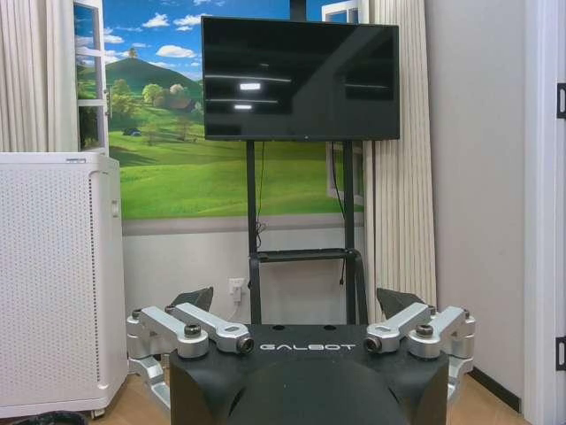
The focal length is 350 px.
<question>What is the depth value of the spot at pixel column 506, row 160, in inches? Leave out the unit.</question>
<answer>55.8</answer>
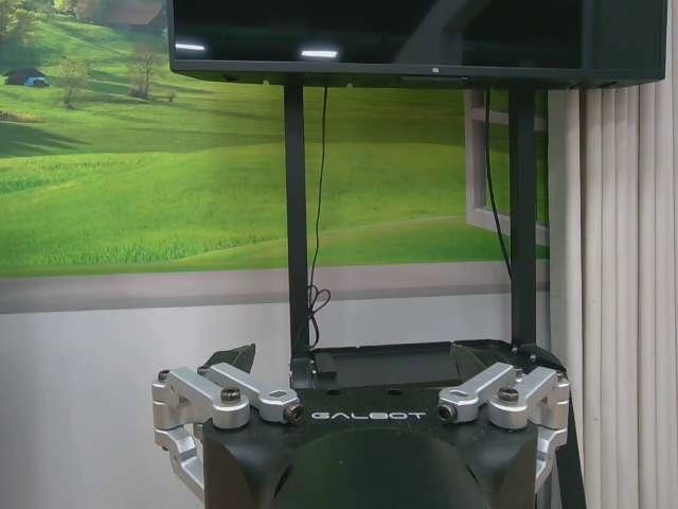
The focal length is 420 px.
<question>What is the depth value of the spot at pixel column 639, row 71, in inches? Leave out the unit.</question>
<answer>32.6</answer>
